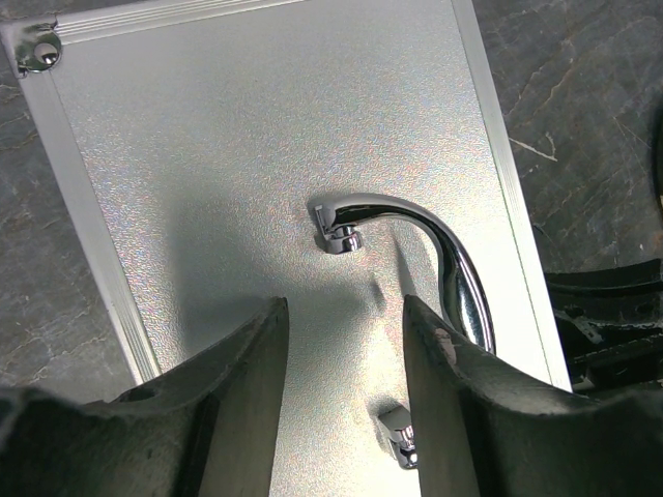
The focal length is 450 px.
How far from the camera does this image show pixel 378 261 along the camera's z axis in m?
0.16

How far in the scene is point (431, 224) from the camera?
0.490ft

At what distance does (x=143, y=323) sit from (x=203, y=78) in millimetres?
80

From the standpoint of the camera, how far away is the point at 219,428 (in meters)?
0.07

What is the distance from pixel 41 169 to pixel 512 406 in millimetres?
299

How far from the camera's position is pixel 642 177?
393 mm

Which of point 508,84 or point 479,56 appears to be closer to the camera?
point 479,56

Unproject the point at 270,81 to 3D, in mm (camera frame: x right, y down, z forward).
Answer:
(-20, -55, 149)

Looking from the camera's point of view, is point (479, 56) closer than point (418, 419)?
No

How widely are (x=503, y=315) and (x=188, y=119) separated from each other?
0.443 feet

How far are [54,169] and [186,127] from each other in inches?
1.57

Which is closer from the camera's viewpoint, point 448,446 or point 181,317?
point 448,446

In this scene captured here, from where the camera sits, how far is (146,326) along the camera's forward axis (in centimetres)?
14.2

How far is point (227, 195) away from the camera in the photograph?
5.79 inches

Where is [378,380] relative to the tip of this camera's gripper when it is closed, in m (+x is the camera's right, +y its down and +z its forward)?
(0.013, 0.029, 0.012)

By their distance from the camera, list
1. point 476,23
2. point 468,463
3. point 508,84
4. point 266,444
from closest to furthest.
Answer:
point 468,463 → point 266,444 → point 476,23 → point 508,84

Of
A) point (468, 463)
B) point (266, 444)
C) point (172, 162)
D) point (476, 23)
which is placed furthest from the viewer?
point (476, 23)

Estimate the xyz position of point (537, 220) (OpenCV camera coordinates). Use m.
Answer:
(0.171, -0.024, 0.365)

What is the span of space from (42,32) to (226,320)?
10.1 centimetres

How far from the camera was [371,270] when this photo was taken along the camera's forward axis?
0.16m

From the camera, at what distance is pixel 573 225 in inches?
14.75

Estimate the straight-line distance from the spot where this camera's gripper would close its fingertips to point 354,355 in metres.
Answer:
0.02

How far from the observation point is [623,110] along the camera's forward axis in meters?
0.39

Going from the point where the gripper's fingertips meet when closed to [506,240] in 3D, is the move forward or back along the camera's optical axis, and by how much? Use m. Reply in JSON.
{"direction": "forward", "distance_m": 0.023}

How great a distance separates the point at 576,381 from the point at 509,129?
8.15 inches

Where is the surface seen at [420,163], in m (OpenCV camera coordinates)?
(0.032, -0.031, 0.162)

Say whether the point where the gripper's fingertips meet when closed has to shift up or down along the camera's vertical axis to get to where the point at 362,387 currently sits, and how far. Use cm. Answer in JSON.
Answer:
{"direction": "down", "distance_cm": 3.1}
